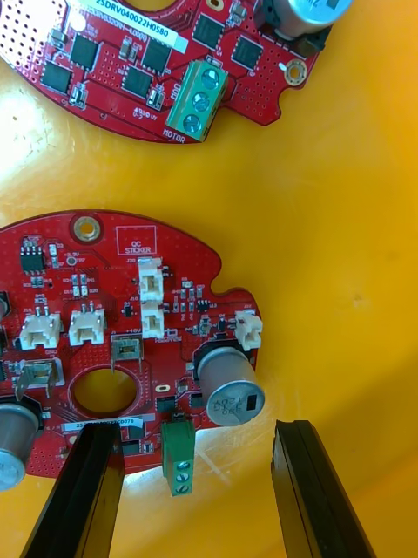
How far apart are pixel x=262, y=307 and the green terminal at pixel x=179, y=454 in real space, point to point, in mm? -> roughly 51 mm
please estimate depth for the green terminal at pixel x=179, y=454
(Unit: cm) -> roughly 9.9 cm
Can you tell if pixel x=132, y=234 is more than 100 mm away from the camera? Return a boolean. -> false
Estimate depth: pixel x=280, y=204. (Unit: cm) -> roughly 10.4 cm
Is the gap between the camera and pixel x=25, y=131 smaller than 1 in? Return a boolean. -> false
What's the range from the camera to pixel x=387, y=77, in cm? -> roughly 9.9 cm
